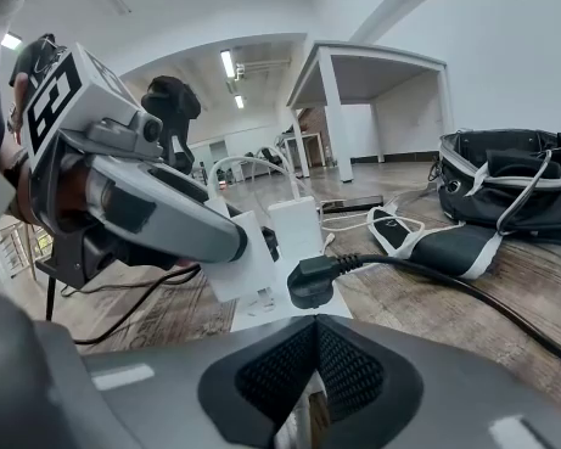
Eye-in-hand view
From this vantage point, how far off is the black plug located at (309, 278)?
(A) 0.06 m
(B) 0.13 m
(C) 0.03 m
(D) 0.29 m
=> B
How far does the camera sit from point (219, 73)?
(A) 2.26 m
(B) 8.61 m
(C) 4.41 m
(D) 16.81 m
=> C
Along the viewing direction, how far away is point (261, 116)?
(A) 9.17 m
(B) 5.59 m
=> B
